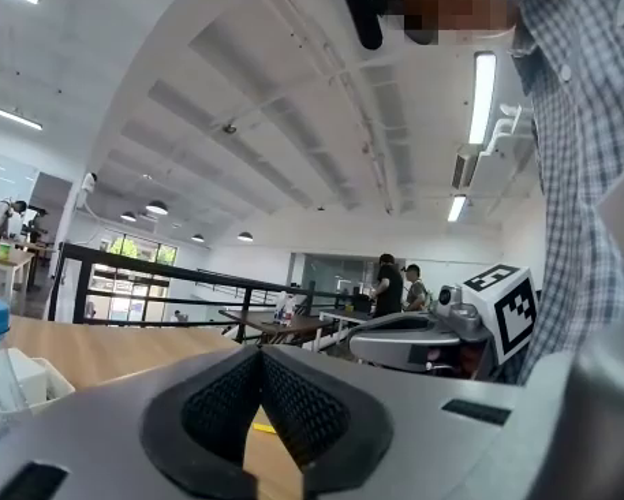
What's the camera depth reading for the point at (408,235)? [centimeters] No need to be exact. 522 cm
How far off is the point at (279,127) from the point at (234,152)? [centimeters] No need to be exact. 131 cm
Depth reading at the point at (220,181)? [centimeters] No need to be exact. 483 cm
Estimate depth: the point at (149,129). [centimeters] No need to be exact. 296 cm
